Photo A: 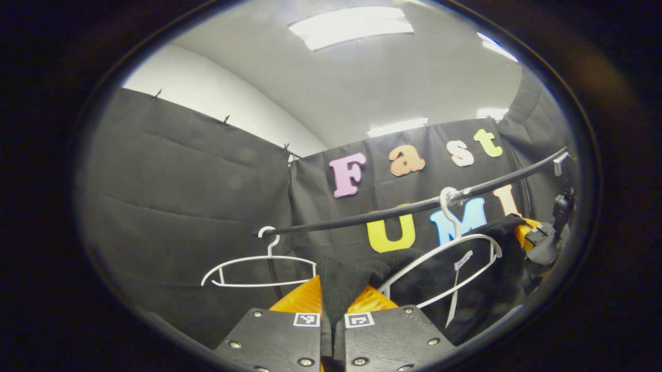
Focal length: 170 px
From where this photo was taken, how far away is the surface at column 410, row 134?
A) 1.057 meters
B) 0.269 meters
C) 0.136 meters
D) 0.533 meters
A
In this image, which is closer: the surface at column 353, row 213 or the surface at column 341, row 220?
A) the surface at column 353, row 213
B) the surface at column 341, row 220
B
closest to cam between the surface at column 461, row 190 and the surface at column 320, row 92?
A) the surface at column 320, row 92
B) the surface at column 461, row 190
B
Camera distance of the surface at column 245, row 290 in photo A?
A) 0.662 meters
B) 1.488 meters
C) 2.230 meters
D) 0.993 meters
A
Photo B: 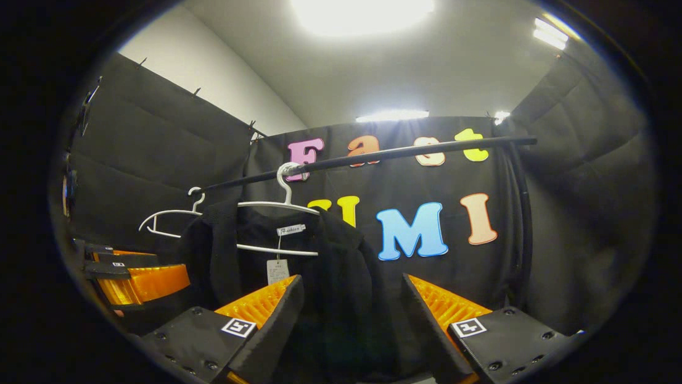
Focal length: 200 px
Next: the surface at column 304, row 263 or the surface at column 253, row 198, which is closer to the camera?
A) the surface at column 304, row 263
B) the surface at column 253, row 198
A
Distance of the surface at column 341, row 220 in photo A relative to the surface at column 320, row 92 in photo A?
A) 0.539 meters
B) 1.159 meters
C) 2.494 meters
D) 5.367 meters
C
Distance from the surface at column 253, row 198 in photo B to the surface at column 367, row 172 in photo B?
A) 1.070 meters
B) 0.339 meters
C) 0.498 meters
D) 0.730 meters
D
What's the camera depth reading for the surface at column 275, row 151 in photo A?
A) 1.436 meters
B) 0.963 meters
A
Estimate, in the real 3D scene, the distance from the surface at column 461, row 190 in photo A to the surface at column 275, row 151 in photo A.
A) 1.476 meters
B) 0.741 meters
A
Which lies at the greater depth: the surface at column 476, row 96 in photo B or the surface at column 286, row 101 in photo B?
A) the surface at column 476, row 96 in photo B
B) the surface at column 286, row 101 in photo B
B
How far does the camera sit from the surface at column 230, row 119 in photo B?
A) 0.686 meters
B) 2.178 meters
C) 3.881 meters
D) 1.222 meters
D
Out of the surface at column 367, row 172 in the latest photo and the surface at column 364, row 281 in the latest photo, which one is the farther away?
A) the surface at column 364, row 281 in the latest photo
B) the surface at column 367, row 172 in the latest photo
B
